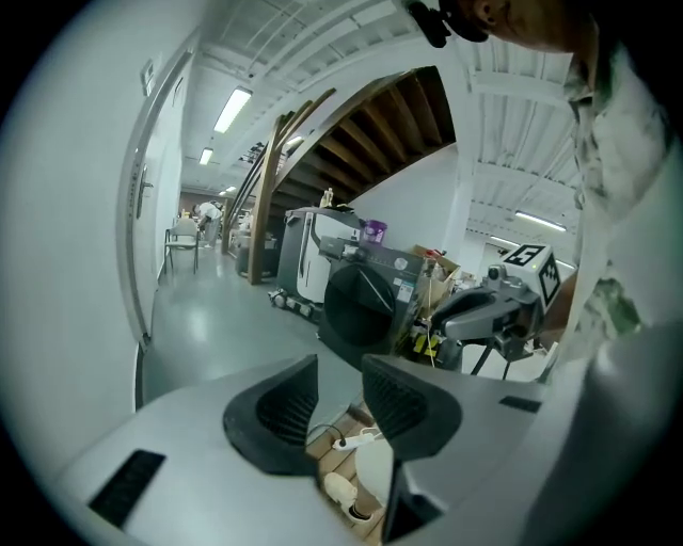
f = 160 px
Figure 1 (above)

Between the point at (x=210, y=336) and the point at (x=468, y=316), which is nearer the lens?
point at (x=468, y=316)
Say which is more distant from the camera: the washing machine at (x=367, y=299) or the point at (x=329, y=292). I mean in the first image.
point at (x=329, y=292)
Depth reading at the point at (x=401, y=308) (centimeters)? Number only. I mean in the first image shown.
84.8
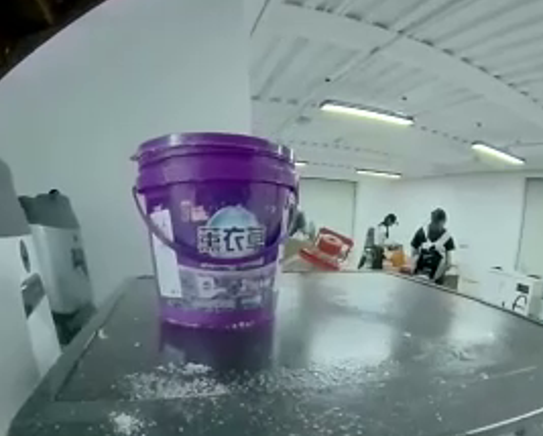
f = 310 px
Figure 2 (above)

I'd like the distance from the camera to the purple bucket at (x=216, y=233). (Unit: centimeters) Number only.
27.3
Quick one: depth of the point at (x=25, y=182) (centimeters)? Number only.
123.7
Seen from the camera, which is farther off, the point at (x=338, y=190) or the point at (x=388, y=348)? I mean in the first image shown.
point at (x=338, y=190)
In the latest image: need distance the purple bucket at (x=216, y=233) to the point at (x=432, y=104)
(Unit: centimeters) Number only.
449.6
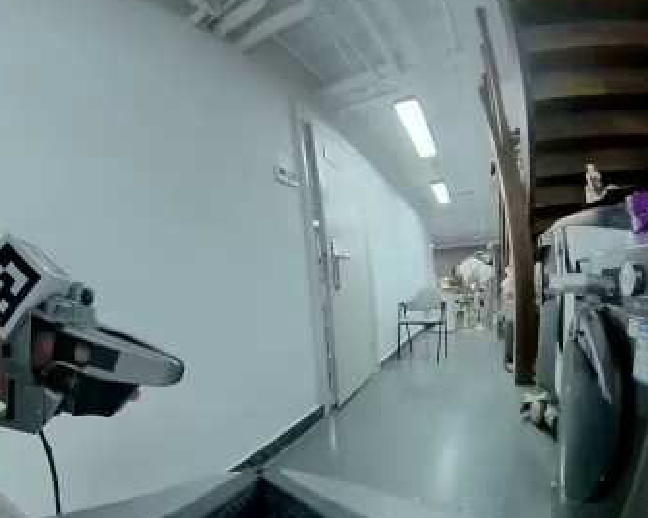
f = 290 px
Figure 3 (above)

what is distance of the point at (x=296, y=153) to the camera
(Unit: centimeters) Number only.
198.2
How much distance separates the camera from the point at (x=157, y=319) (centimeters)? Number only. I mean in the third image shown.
91.4
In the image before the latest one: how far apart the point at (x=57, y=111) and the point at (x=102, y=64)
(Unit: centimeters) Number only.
30.9
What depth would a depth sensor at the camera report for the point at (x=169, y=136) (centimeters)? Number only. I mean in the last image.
110.8
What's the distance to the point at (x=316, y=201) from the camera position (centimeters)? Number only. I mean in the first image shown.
251.8
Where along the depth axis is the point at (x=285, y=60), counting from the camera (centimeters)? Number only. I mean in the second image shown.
337.7
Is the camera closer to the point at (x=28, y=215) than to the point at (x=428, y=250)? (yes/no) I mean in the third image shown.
Yes
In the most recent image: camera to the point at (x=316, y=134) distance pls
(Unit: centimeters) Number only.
219.1
